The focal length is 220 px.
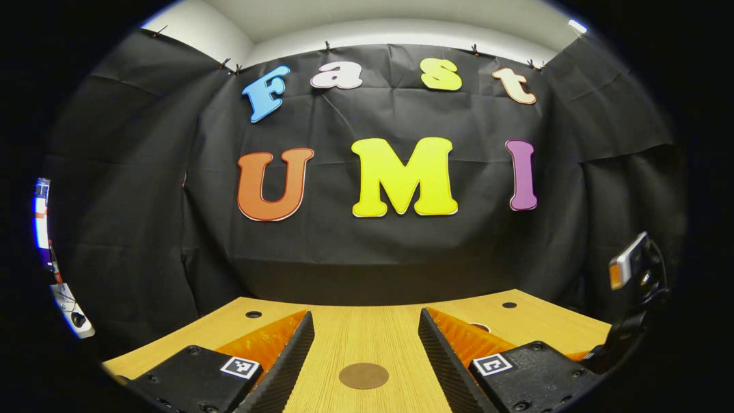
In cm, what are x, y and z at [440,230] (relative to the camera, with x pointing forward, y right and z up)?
(66.4, 23.4, -8.3)

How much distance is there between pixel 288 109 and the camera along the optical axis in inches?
28.75

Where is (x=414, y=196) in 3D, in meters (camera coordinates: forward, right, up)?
(0.680, 0.150, 0.037)

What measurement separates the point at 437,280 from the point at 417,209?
10.64 inches

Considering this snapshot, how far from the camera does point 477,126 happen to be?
705 millimetres

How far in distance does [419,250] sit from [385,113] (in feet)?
1.80

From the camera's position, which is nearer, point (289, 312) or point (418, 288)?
point (289, 312)

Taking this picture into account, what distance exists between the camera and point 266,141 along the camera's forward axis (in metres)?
0.71

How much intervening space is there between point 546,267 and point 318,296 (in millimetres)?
881

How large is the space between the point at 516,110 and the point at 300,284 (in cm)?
112.1

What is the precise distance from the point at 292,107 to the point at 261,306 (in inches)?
31.90

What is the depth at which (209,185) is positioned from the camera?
24.52 inches

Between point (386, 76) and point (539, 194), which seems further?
point (386, 76)

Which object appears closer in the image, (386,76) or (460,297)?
(460,297)

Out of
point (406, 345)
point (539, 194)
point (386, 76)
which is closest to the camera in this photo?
point (406, 345)

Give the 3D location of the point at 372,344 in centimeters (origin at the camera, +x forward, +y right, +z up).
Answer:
(39.5, 1.1, -34.5)

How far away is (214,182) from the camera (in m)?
0.64

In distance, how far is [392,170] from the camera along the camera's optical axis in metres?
0.69

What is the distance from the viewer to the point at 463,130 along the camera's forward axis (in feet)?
2.31

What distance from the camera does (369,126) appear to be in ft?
2.35

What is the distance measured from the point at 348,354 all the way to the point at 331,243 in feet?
1.26

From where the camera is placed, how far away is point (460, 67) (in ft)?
2.44

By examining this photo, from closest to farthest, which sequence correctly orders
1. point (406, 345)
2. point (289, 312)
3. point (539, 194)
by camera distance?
point (406, 345), point (289, 312), point (539, 194)
